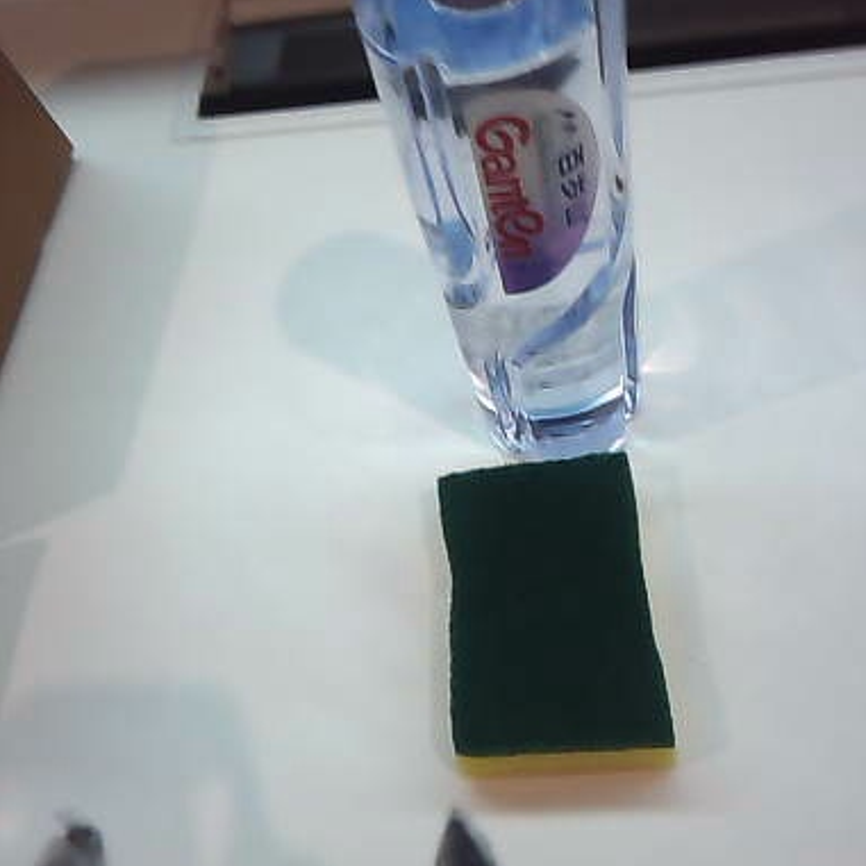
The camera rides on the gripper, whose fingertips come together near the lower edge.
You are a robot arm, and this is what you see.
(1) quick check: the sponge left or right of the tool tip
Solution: right
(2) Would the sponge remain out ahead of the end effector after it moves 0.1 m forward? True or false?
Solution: true
